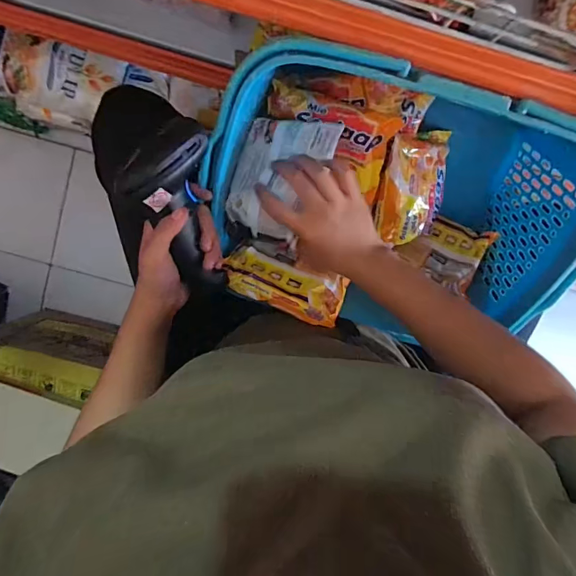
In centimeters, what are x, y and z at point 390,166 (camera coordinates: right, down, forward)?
(12.2, -14.5, 49.3)

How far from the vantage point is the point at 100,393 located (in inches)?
15.82

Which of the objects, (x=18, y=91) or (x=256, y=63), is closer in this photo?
(x=256, y=63)

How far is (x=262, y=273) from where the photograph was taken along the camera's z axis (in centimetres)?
47.8

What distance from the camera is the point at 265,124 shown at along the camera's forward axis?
1.494ft

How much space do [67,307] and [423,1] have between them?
1.084 m

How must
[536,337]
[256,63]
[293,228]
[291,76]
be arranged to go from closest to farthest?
[256,63]
[293,228]
[291,76]
[536,337]

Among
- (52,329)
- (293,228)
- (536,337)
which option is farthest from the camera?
(536,337)

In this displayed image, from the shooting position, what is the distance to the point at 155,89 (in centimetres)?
83.7

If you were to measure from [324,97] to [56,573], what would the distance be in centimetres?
44.8

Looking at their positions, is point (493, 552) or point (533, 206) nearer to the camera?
point (493, 552)

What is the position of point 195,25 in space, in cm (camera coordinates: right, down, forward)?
(-11.6, -32.8, 51.5)

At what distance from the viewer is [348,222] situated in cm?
42.8

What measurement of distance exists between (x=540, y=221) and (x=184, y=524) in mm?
485

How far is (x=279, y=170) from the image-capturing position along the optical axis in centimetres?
42.4

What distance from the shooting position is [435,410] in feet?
0.838

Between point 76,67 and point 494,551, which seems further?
point 76,67

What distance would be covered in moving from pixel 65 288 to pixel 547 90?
1110 millimetres

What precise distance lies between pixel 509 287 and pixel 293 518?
421 mm

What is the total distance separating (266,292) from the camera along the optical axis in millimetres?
466

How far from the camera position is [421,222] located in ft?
1.769

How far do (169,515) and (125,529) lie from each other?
2.1 cm

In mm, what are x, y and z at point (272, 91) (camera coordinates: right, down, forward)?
(-17, -221, 463)
